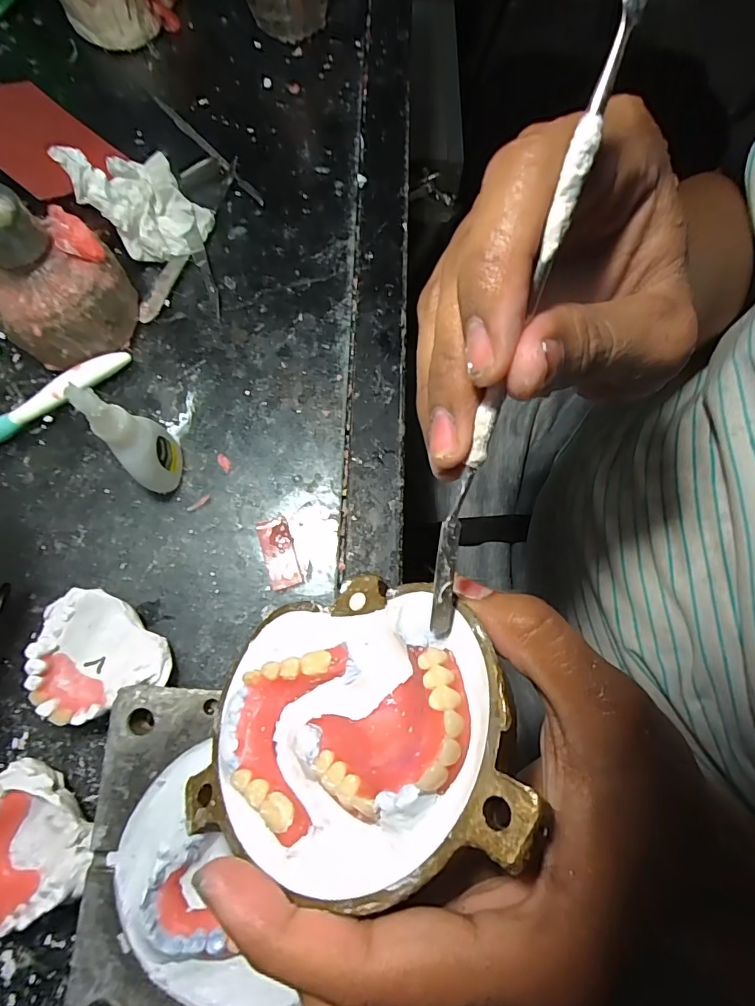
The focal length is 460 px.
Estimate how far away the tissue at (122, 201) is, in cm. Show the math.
Opposite edges: (53, 146), (167, 262)
Actual size ~ 10.1 cm
Size in the image = sqrt((167 - 53)**2 + (262 - 146)**2) = 163 px
Distance from the camera = focal length * actual size / size in the image = 460 * 10.1 / 163 = 28.5 cm
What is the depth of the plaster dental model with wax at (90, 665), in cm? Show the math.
Opposite edges: (24, 655), (172, 655)
Actual size ~ 7.4 cm
Size in the image = 172 - 24 = 148 px
Distance from the camera = focal length * actual size / size in the image = 460 * 7.4 / 148 = 23.0 cm
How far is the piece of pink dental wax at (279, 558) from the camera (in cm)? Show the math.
Opposite edges: (270, 520), (289, 588)
Actual size ~ 3.9 cm
Size in the image = sqrt((289 - 270)**2 + (588 - 520)**2) = 71 px
Distance from the camera = focal length * actual size / size in the image = 460 * 3.9 / 71 = 25.3 cm
